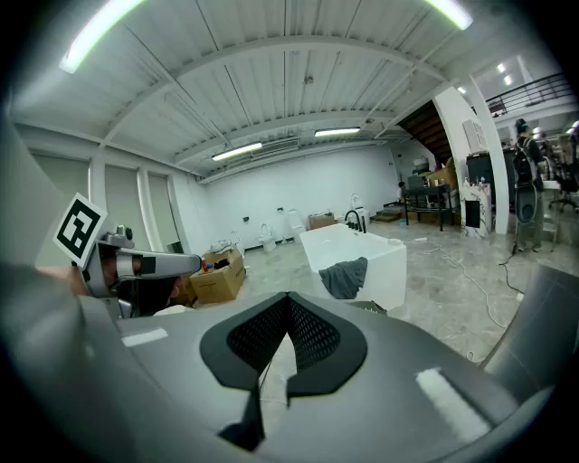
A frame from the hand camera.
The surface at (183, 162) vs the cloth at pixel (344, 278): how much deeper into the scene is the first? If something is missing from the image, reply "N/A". 1.89 m
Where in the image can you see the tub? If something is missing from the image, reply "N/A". (354, 250)
